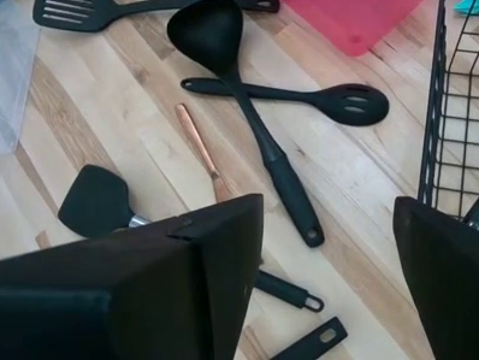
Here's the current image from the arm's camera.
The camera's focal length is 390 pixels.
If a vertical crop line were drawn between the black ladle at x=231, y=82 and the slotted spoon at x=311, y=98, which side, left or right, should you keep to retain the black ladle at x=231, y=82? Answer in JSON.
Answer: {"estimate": "left"}
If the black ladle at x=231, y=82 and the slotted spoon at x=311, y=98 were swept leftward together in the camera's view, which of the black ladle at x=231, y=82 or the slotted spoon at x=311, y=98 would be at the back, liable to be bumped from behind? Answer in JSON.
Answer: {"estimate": "the slotted spoon"}
